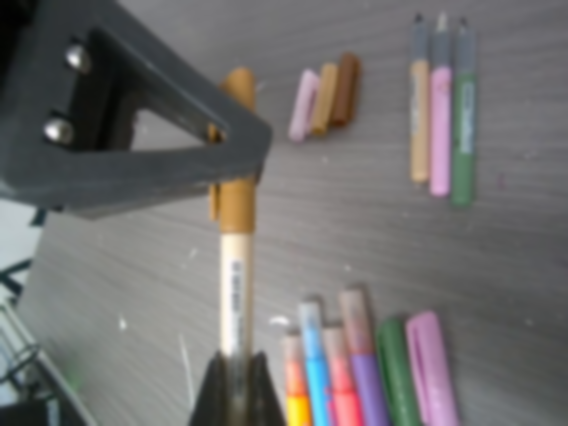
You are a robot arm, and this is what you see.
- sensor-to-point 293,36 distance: 28 cm
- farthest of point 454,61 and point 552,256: point 454,61
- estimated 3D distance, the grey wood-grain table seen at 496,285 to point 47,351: 53 cm
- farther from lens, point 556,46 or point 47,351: point 47,351
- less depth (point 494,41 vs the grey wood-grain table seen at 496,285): the grey wood-grain table seen at 496,285
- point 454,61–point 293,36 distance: 15 cm
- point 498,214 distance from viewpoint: 18 cm
